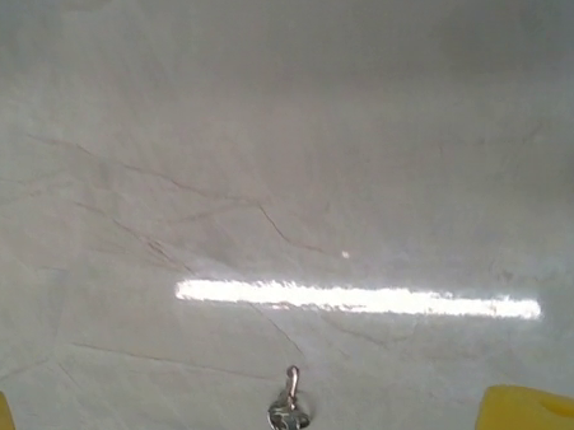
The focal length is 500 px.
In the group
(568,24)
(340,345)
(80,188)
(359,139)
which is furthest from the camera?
(80,188)

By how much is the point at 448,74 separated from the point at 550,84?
2.4cm

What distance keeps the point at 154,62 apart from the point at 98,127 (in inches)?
1.41

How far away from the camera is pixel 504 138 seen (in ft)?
0.46

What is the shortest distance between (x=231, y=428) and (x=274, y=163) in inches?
4.50

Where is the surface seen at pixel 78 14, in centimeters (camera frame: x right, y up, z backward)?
(-7.5, 7.2, -17.3)

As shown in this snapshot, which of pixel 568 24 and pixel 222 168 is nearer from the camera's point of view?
pixel 568 24

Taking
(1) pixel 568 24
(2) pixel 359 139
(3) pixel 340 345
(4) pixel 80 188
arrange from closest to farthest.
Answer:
(1) pixel 568 24 → (2) pixel 359 139 → (3) pixel 340 345 → (4) pixel 80 188

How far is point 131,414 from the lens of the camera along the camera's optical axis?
0.22 m

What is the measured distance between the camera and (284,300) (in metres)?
0.18

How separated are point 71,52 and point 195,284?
9.8cm

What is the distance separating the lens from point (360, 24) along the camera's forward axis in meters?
0.14

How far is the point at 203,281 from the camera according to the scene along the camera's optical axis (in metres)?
0.19

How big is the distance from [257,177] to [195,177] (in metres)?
0.02

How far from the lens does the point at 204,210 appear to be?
0.18 m

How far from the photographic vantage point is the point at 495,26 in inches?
5.28

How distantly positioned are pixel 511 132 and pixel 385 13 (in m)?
0.05

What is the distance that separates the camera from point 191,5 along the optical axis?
0.16 metres

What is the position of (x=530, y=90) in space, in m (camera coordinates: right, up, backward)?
(0.062, 0.032, -0.136)

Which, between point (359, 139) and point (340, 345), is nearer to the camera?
point (359, 139)

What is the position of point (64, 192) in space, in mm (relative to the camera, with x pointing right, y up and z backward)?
(-92, 9, -199)

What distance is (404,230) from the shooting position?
15.7 cm

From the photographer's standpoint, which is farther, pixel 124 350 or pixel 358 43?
pixel 124 350
